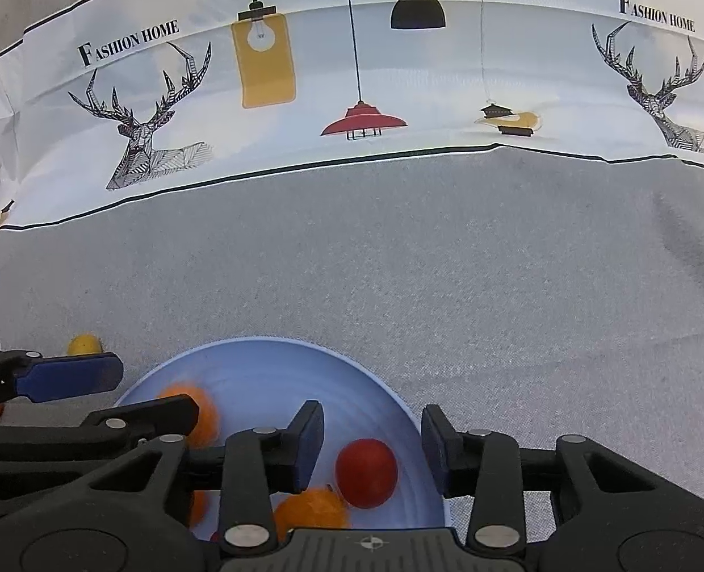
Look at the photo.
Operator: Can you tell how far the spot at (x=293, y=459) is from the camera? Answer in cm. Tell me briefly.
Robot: Roughly 9.3 cm.
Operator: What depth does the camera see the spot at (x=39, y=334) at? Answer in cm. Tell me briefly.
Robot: Maybe 28.5 cm.
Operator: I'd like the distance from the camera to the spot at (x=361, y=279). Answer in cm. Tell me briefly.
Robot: 28.3 cm from the camera.
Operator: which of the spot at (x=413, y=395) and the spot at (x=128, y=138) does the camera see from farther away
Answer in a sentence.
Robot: I'd go with the spot at (x=128, y=138).
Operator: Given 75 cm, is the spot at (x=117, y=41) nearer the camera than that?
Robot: Yes.
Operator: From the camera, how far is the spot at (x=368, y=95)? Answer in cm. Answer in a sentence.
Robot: Its depth is about 42.1 cm.
